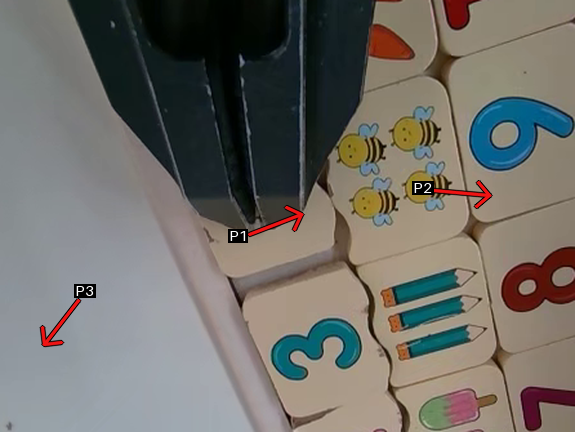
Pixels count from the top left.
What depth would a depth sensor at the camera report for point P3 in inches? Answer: I'd say 4.7 inches.
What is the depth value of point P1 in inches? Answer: Roughly 4.2 inches.
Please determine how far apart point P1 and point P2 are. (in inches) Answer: I'd say 1.6 inches.
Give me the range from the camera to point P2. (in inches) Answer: Estimated at 4.1 inches.
